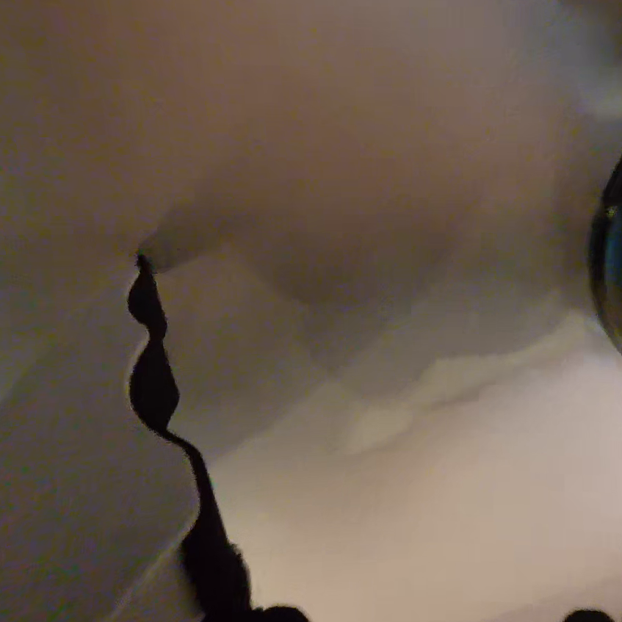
Question: How much farther from the camera is the point at x=50, y=207 than the point at x=173, y=550? Measure in millimeters.
Answer: ~82 mm.

Question: Please compare the point at x=403, y=164 and the point at x=544, y=476 and say which is nearer to the camera.
Answer: The point at x=403, y=164.

Question: Does the point at x=12, y=172 sit beyond the 70 mm mark from the camera? Return a boolean.
Answer: True

